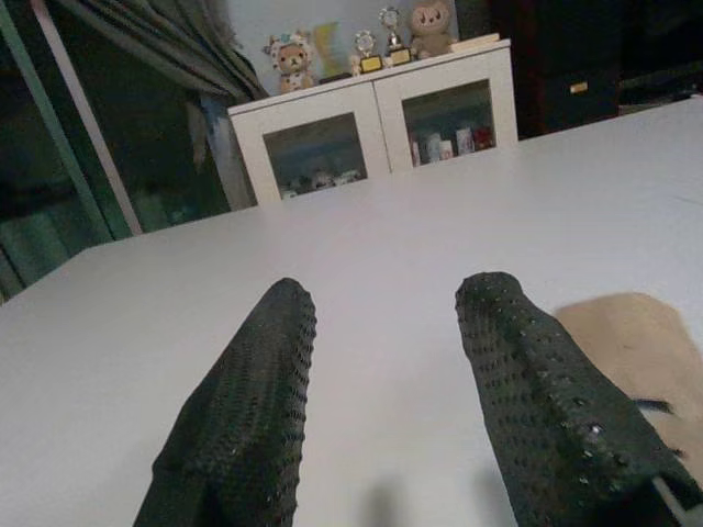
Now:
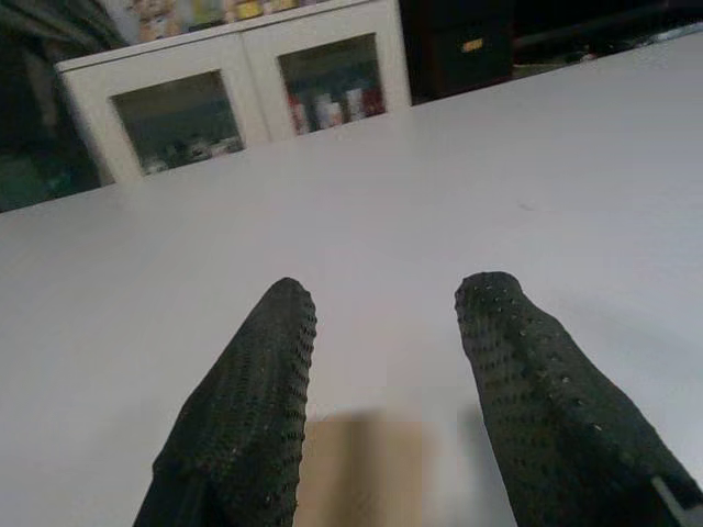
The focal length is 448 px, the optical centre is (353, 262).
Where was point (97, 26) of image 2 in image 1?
[245, 81]
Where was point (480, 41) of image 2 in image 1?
[586, 84]
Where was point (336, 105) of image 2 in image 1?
[448, 143]
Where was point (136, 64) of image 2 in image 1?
[284, 109]
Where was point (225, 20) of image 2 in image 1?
[352, 73]
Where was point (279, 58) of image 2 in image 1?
[402, 103]
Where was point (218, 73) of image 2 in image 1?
[350, 115]
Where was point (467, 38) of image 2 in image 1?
[574, 82]
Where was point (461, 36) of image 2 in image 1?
[569, 80]
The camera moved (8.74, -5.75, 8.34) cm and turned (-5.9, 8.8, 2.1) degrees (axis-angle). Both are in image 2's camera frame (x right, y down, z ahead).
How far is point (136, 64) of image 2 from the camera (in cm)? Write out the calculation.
Match in image 1: (284, 109)
Lens distortion: small
With the camera's turn undone = (284, 109) rotated by (5.9, -8.8, -2.1) degrees = (200, 52)
Parallax in x = 200 - 136 = 64 px
Pixels from centre = 200 - 353 = -153 px
Depth = (focal length · move right - pixels from centre · move ahead) / parallax = (448 · 8.74 - (-153) · 8.34) / 64 = (3915.52 - (-1276.02)) / 64 = 5191.54 / 64 = 81.1 cm
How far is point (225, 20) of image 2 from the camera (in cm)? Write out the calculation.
Match in image 1: (352, 73)
Lens distortion: small
With the camera's turn undone = (352, 73) rotated by (5.9, -8.8, -2.1) degrees = (272, 14)
Parallax in x = 272 - 225 = 47 px
Pixels from centre = 272 - 353 = -81 px
Depth = (focal length · move right - pixels from centre · move ahead) / parallax = (448 · 8.74 - (-81) · 8.34) / 47 = (3915.52 - (-675.54)) / 47 = 4591.06 / 47 = 97.7 cm
